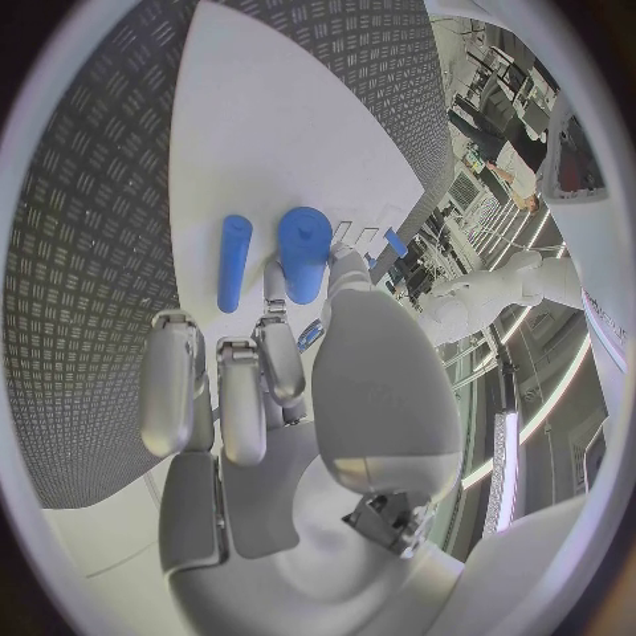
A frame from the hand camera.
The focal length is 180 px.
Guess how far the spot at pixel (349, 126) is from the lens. 8.4 cm
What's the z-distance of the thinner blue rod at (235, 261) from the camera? 8.1 cm
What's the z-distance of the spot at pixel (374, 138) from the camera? 10.4 cm
